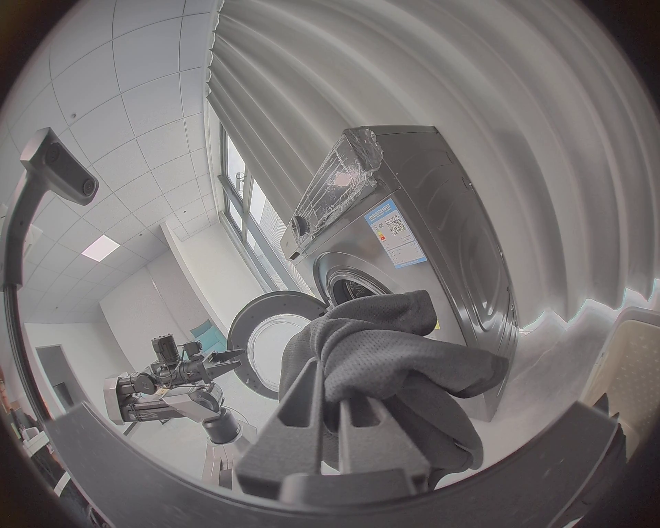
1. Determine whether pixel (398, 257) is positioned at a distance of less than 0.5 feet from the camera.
No
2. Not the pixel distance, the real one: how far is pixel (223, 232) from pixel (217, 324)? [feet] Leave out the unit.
7.4
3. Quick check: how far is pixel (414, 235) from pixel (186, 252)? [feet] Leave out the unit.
15.4
